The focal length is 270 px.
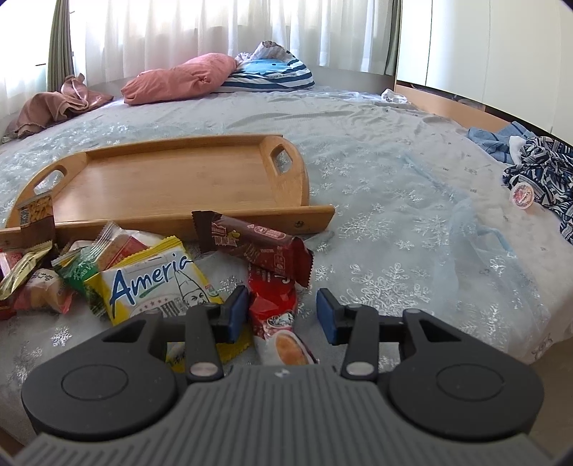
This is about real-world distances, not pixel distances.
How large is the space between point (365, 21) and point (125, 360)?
6.473 feet

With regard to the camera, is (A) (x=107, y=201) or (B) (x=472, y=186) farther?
(B) (x=472, y=186)

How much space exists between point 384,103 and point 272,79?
556 millimetres

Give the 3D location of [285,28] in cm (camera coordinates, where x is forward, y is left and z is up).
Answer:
(132.9, -1.1, 125.2)

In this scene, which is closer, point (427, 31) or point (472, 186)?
point (472, 186)

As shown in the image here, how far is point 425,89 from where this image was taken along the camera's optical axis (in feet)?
3.791

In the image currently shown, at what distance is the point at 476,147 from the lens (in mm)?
569

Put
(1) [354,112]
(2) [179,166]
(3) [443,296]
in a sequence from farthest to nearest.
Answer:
(1) [354,112], (2) [179,166], (3) [443,296]

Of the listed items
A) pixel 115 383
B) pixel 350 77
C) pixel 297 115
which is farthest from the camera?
pixel 350 77

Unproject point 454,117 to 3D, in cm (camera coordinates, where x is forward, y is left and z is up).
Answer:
(97.6, -79.1, 51.5)

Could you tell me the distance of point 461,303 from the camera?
0.512ft

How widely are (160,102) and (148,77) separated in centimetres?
15.9

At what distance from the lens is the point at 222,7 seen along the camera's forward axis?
1.193m

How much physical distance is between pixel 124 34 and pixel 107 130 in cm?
129.1

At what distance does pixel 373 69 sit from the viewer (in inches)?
59.20

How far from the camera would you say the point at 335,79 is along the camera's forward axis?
154.5 cm

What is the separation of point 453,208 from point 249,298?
0.273 m

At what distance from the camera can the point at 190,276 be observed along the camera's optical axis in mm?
152

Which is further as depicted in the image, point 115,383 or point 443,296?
point 443,296

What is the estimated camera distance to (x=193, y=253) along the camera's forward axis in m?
0.203

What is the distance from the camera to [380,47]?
142.2cm

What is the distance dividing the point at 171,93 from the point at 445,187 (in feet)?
3.518

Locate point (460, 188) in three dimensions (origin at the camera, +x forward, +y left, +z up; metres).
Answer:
(0.350, -0.276, 0.064)
